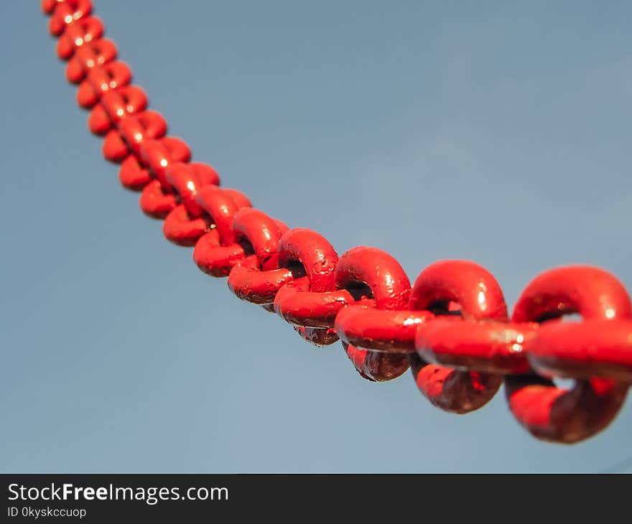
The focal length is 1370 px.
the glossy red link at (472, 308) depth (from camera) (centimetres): 30.9
